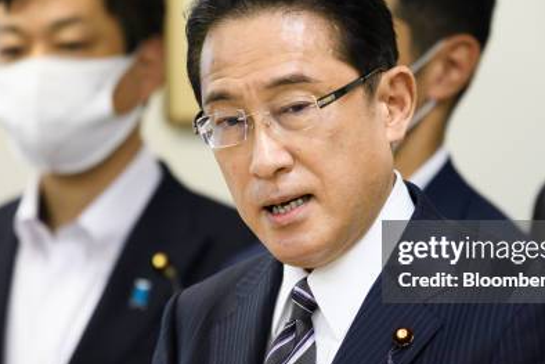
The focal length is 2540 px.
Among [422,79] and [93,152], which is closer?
[422,79]

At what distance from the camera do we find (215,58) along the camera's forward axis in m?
3.43

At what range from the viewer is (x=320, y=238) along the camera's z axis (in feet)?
10.9

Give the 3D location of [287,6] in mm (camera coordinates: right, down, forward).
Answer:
(19, -234, 3384)

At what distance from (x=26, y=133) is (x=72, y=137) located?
125 mm

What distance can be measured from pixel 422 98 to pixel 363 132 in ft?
5.46

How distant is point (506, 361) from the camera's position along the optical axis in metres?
3.08

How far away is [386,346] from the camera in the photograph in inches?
126

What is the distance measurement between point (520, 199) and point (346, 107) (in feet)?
12.0

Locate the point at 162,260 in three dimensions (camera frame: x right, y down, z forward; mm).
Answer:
(-239, 171, 5532)

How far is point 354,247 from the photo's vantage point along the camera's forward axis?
3.43 metres

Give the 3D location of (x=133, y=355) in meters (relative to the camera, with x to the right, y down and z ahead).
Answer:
(-0.30, 0.37, 5.46)

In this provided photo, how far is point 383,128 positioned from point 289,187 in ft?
0.79

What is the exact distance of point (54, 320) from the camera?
5.88 metres

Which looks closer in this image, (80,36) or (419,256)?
(419,256)

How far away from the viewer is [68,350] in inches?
228

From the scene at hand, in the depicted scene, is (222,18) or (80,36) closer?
(222,18)

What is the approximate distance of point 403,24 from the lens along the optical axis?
5.06m

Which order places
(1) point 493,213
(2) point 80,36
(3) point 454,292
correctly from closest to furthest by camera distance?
1. (3) point 454,292
2. (1) point 493,213
3. (2) point 80,36

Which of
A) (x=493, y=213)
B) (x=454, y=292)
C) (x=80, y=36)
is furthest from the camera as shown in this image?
(x=80, y=36)

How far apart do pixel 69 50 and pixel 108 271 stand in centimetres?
55

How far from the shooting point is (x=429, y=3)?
511cm

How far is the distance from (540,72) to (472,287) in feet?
11.6
